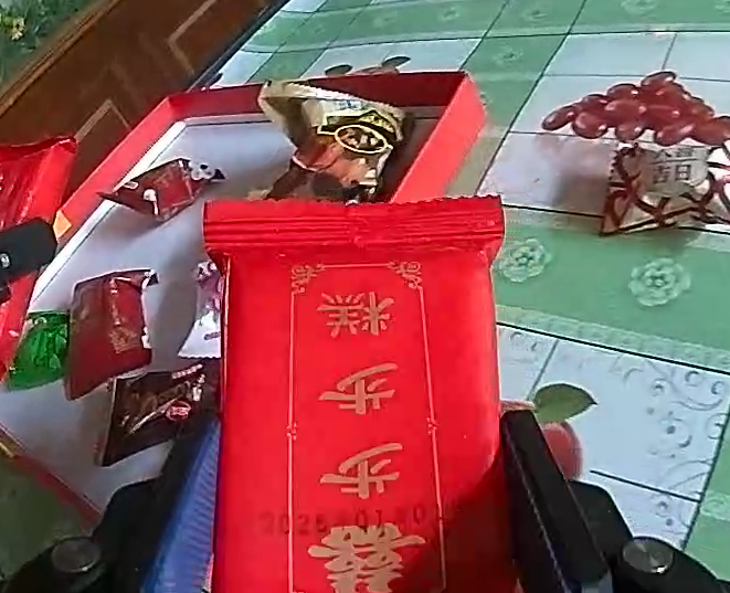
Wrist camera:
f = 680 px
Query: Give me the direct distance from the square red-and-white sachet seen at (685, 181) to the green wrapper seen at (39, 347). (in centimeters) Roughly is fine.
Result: Around 33 cm.
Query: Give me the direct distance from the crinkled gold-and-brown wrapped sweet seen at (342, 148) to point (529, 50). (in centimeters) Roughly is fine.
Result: Around 15 cm.
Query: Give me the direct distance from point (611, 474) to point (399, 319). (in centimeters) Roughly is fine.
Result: Around 12 cm.
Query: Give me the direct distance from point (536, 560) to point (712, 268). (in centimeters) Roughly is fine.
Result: Around 18 cm.
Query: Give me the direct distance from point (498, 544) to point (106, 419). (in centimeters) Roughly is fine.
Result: Around 25 cm.
